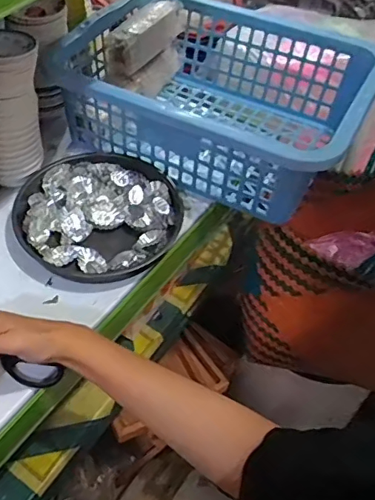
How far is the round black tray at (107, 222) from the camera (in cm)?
69.6
